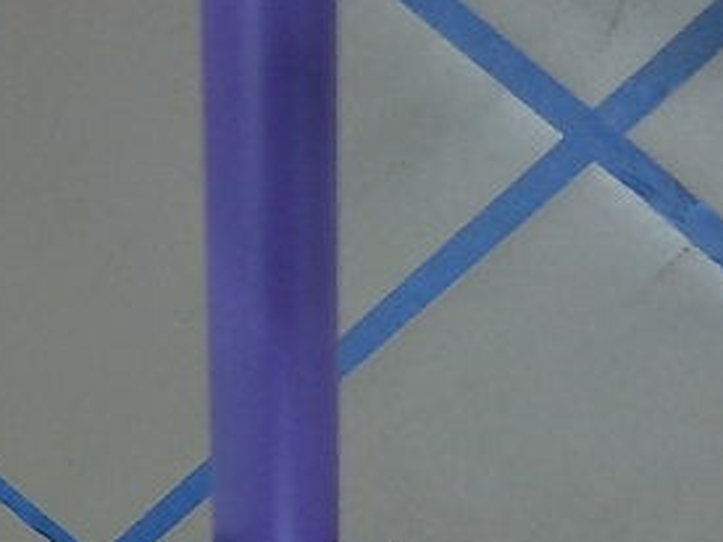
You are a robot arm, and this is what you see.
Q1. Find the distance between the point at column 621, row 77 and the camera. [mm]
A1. 316 mm

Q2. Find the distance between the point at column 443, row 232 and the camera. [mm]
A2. 347 mm

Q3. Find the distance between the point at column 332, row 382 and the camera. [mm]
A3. 136 mm

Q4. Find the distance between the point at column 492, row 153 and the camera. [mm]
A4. 333 mm

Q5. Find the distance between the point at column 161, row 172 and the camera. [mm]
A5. 355 mm

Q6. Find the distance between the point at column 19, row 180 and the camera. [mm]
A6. 366 mm

